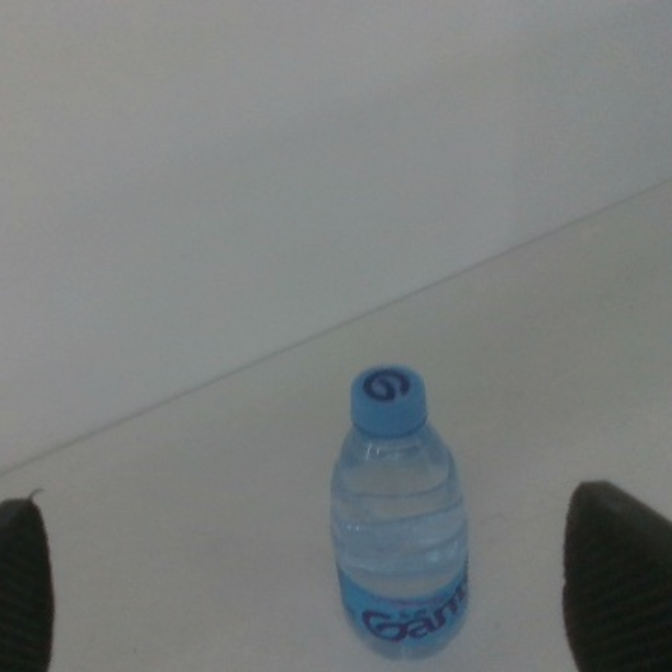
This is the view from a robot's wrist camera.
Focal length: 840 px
**Are my fingertips within 16 inches of the bottle? (yes/no)**
yes

